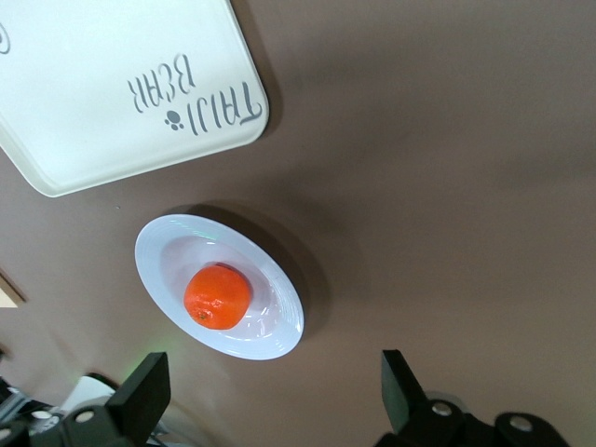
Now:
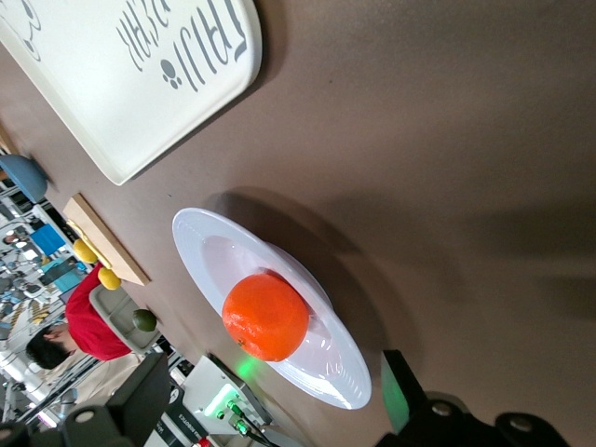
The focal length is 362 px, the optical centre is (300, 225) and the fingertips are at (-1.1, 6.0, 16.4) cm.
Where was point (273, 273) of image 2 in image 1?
[223, 264]
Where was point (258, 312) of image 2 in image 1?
[220, 290]
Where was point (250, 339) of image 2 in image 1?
[212, 311]
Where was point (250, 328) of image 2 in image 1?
[214, 302]
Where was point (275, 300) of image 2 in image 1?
[232, 281]
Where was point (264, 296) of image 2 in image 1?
[223, 279]
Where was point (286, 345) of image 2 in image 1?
[235, 316]
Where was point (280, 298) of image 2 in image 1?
[235, 280]
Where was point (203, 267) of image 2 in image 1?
[156, 266]
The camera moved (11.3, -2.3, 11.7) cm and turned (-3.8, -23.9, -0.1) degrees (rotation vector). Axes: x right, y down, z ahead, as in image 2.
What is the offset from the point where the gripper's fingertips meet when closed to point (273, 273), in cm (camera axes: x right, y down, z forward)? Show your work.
Same point in image 1: (223, 264)
Lens distortion: small
Corrected for the turn = (223, 264) rotated by (3.8, 23.9, 0.1) degrees = (376, 239)
Disparity in x = 376 - 273 = 103 px
Pixels from centre = 376 - 300 = 76 px
Depth = (focal length * move right - pixels from centre * move ahead) / disparity = (362 * 11.3 - 76 * 11.7) / 103 = (4090.6 - 889.2) / 103 = 3201.4 / 103 = 31.1 cm
Right of the camera = (x - centre x) * depth / focal length = (273 - 300) * 31.1 / 362 = -2.3 cm
Down from the camera = (y - centre y) * depth / focal length = (273 - 225) * 31.1 / 362 = 4.1 cm
From the fingertips = (right, down, depth) - fingertips = (-2.3, 4.1, 31.1) - (-1.1, 6.0, 16.4) = (-1.2, -1.9, 14.7) cm
Would closing now pinch that exact spot? no
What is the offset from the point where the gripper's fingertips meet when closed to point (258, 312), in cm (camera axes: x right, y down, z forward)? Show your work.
Same point in image 1: (220, 290)
Lens distortion: small
Corrected for the turn = (220, 290) rotated by (3.8, 23.9, 0.1) degrees = (373, 265)
Disparity in x = 373 - 258 = 115 px
Pixels from centre = 373 - 300 = 73 px
Depth = (focal length * move right - pixels from centre * move ahead) / disparity = (362 * 11.3 - 73 * 11.7) / 115 = (4090.6 - 854.1) / 115 = 3236.5 / 115 = 28.1 cm
Right of the camera = (x - centre x) * depth / focal length = (258 - 300) * 28.1 / 362 = -3.3 cm
Down from the camera = (y - centre y) * depth / focal length = (312 - 225) * 28.1 / 362 = 6.8 cm
From the fingertips = (right, down, depth) - fingertips = (-3.3, 6.8, 28.1) - (-1.1, 6.0, 16.4) = (-2.2, 0.8, 11.7) cm
Would closing now pinch that exact spot? no
